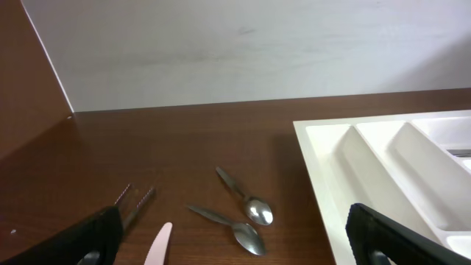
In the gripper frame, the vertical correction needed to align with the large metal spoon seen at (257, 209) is 143 millimetres down.
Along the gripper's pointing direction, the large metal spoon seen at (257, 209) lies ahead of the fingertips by 154 millimetres.
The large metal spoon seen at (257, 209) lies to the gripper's right.
